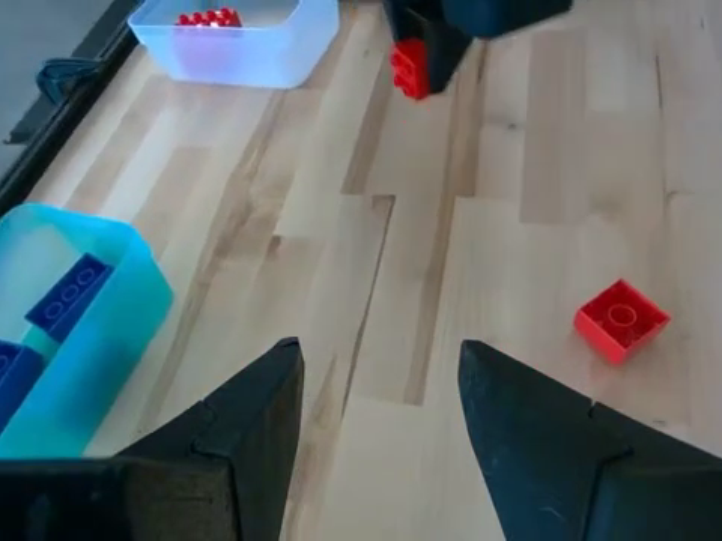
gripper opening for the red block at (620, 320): 37 mm
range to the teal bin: 365 mm
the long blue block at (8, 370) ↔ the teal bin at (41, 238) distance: 102 mm
